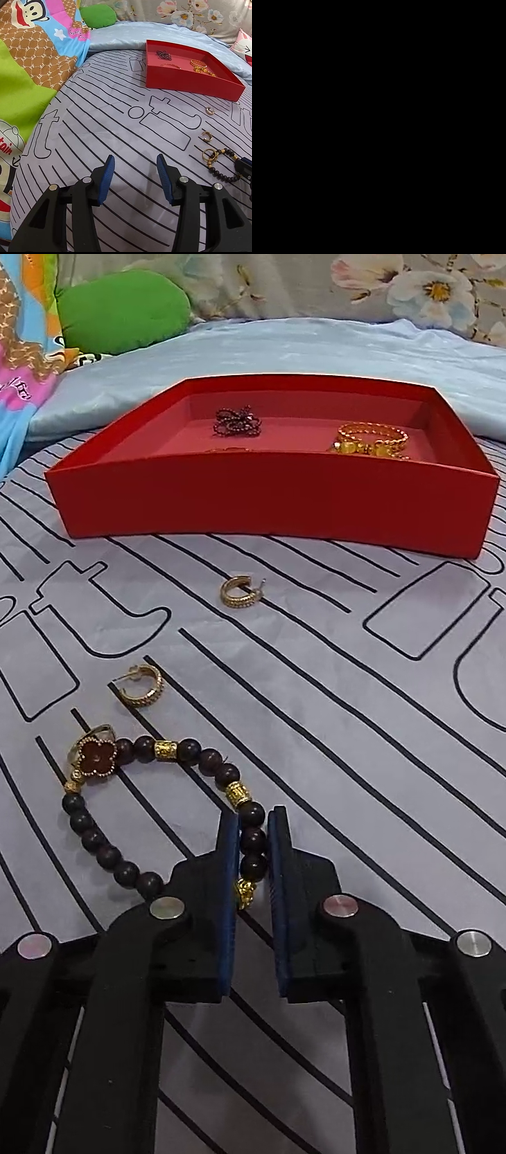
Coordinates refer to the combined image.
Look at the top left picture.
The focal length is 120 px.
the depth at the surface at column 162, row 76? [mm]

~194 millimeters

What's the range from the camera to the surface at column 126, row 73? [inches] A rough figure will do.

~10 inches

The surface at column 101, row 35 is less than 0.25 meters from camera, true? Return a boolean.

false

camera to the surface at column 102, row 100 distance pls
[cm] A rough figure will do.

~20 centimeters

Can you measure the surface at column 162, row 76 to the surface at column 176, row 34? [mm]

~617 millimeters

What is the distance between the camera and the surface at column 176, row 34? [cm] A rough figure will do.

~52 centimeters

